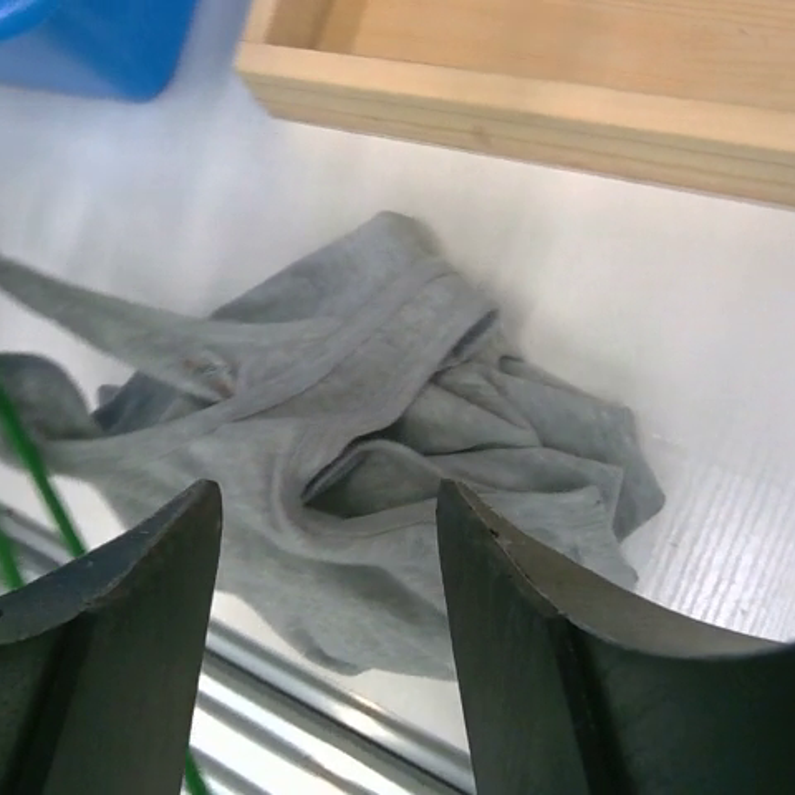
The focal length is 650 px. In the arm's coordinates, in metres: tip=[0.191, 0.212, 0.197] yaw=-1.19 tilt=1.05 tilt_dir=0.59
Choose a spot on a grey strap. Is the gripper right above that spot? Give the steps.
Grey strap: pixel (63, 307)
Spot straight below the gripper: (431, 494)
Offset right in the image ≈ -0.164 m
Offset up in the image ≈ 0.084 m
Image right, in the arm's axes = (cos(yaw), sin(yaw)) = (cos(-1.19), sin(-1.19)) = (0.372, -0.928)
Image up, in the arm's axes = (-sin(yaw), cos(yaw)) = (0.928, 0.372)
Move = offset right × image right + offset up × image up = -0.164 × (0.372, -0.928) + 0.084 × (0.928, 0.372) = (0.017, 0.183) m
Goal = tip + move = (0.191, 0.212) + (0.017, 0.183) = (0.208, 0.395) m
Distance to move = √(0.017² + 0.183²) = 0.184 m
Lined up (within 0.02 m)? 0.184 ≥ 0.02, so no
